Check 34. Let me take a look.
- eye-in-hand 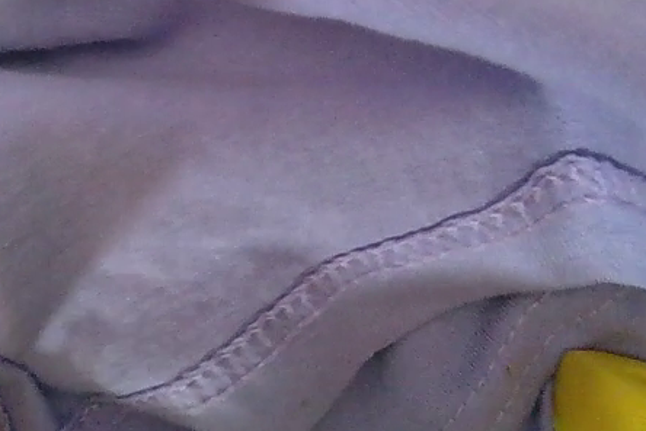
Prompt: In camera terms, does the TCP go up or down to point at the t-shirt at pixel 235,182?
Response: up

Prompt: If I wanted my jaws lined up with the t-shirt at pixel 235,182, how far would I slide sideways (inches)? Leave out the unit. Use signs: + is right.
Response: -0.2

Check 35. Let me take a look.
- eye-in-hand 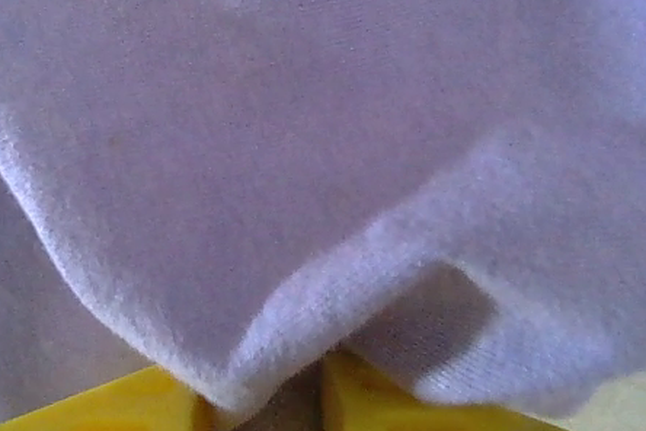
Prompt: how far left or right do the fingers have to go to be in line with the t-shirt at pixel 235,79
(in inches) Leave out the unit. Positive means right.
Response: -0.2

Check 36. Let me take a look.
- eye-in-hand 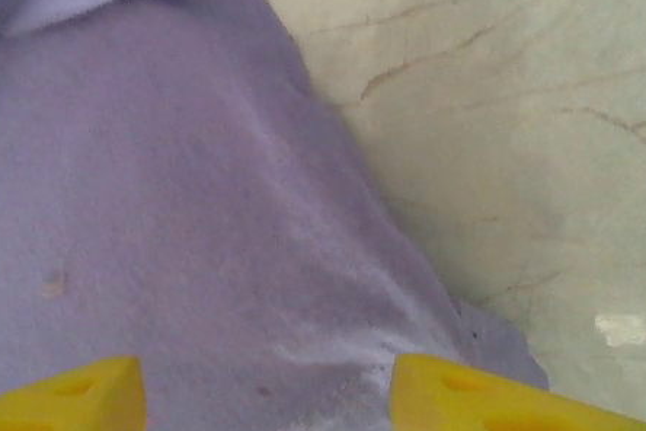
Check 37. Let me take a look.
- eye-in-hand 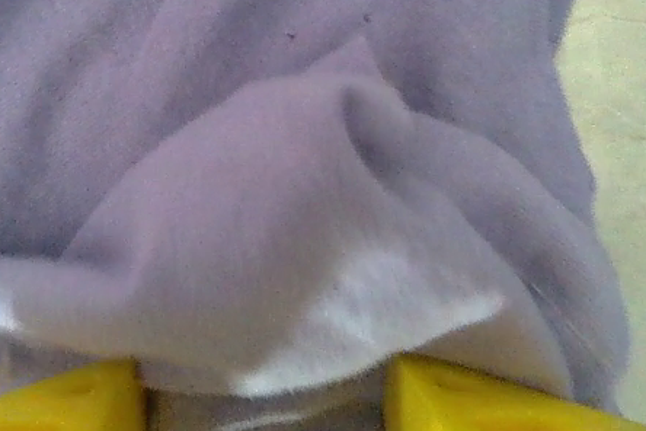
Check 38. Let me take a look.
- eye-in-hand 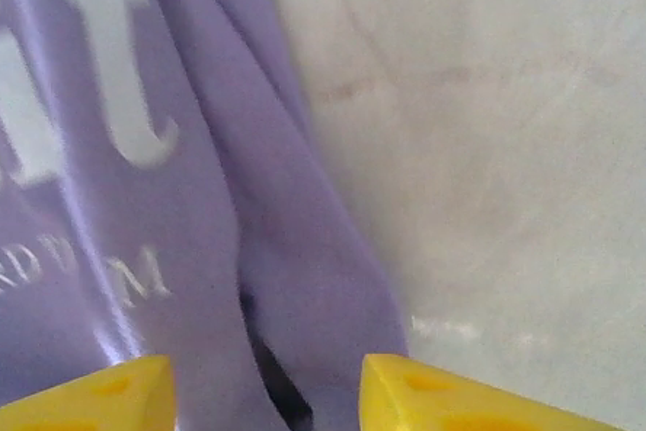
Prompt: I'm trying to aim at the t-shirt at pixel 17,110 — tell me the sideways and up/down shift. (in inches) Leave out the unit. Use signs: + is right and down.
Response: -2.2, -1.1

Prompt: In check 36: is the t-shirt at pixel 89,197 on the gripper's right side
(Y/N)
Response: N

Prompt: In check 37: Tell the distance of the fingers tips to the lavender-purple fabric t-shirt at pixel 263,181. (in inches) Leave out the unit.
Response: 1.4

